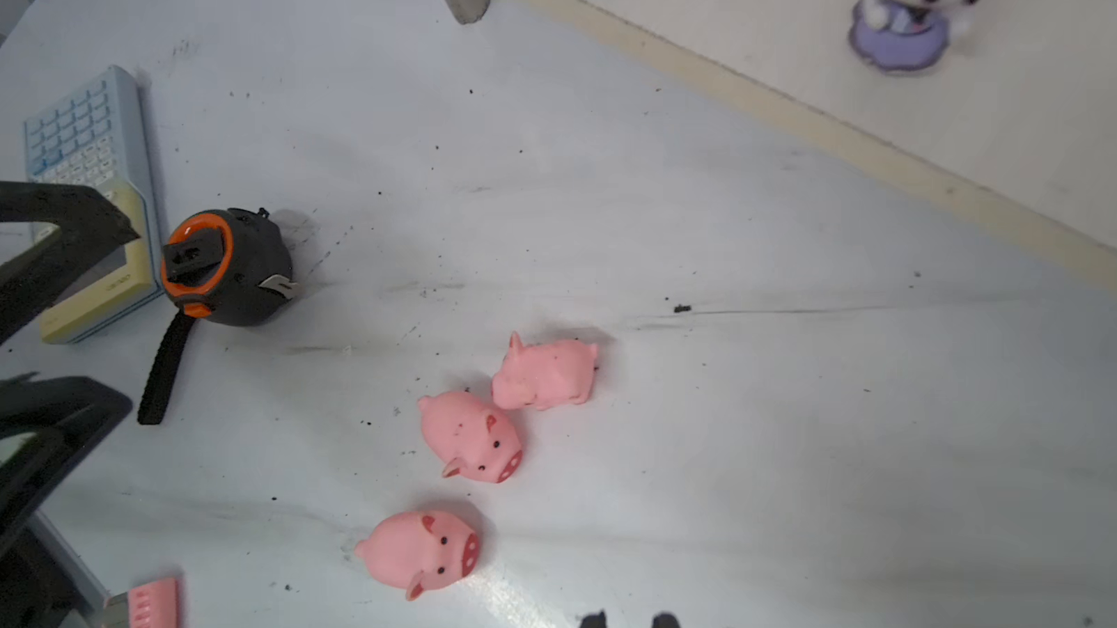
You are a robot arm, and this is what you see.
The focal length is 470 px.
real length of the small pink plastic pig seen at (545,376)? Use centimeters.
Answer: roughly 4.0cm
